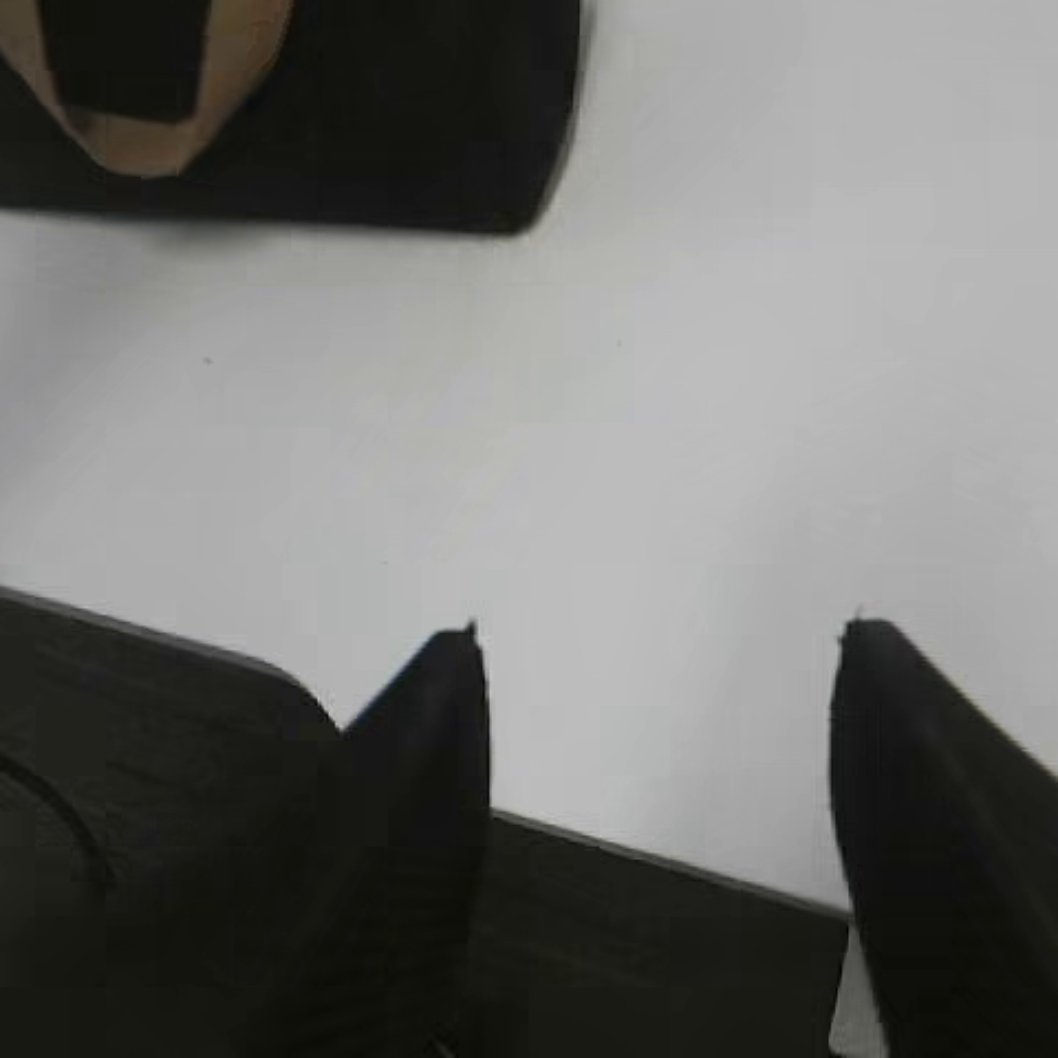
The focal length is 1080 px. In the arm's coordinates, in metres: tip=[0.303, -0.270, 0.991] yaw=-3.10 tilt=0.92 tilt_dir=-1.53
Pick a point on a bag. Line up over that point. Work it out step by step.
Bag: pixel (144, 78)
Spot straight below the gripper: (659, 933)
Offset right in the image ≈ -0.179 m
Offset up in the image ≈ 0.281 m
Image right, in the arm's axes = (cos(yaw), sin(yaw)) = (cos(-3.10), sin(-3.10)) = (-0.999, -0.042)
Image up, in the arm's axes = (-sin(yaw), cos(yaw)) = (0.042, -0.999)
Move = offset right * image right + offset up * image up = -0.179 * (-0.999, -0.042) + 0.281 * (0.042, -0.999) = (0.191, -0.273) m
Goal = tip + move = (0.303, -0.270) + (0.191, -0.273) = (0.494, -0.543) m
Length of the move = sqrt(0.191^2 + (-0.273)^2) = 0.333 m
Lined up already (within 0.02 m)? 0.333 >= 0.02, so no
